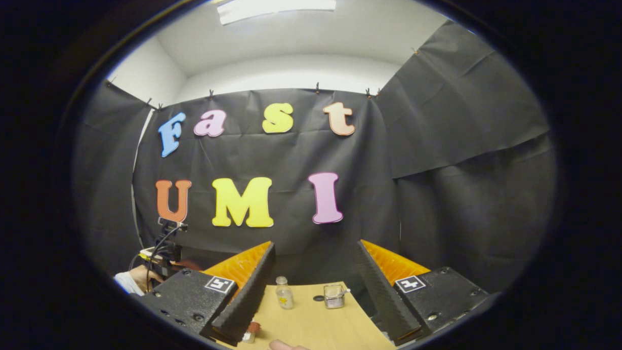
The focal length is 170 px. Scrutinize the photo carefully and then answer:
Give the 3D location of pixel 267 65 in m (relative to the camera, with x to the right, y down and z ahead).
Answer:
(-0.396, -1.141, 1.121)

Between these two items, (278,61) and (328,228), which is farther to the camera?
(278,61)

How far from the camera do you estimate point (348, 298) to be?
48.5 cm

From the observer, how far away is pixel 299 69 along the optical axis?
1152 mm

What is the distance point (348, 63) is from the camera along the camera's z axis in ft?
4.118

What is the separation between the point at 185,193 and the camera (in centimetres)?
73.7

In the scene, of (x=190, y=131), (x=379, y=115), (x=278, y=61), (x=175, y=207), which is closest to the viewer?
(x=175, y=207)

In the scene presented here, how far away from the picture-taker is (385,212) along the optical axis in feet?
2.706

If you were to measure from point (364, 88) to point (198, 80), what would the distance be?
57.58 inches

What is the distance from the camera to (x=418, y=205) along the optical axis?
0.658 metres

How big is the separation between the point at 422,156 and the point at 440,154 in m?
0.109

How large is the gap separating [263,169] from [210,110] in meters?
0.647

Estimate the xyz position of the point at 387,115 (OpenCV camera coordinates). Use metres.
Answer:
(0.506, -0.453, 0.919)

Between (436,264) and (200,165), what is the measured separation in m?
1.367

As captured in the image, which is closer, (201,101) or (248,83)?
(201,101)

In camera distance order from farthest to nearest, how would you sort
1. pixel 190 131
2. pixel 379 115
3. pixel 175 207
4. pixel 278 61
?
pixel 278 61 > pixel 379 115 > pixel 190 131 > pixel 175 207

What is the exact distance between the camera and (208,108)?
870 millimetres

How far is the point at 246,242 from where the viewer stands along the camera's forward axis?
2.401 ft

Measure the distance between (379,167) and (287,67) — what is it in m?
1.241

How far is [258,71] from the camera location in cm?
107.4

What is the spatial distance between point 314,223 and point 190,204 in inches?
28.58

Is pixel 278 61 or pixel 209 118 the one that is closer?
pixel 209 118

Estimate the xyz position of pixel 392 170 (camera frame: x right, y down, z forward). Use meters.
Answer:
(0.491, -0.034, 0.883)
